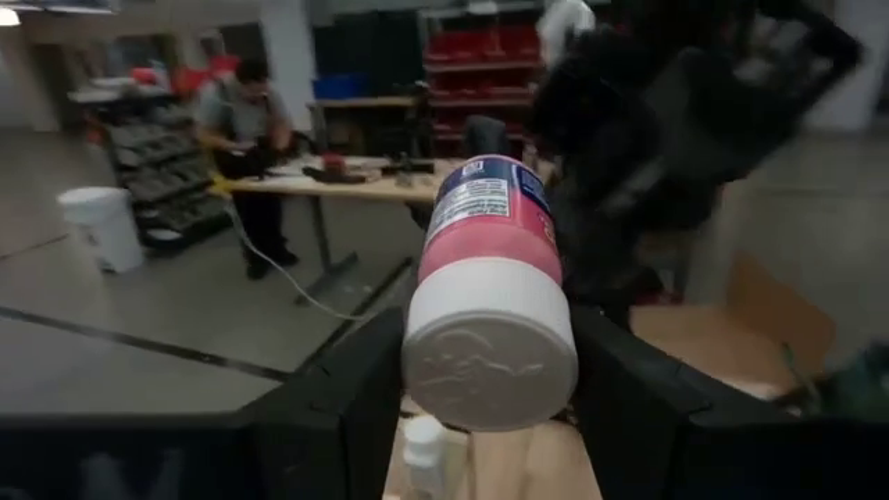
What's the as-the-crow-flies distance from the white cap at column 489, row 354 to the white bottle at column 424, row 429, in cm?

40.6 centimetres

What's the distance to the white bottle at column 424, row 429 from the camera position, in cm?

46.2 centimetres

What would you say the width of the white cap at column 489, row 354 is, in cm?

3.4 centimetres

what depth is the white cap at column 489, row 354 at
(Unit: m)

0.091 metres

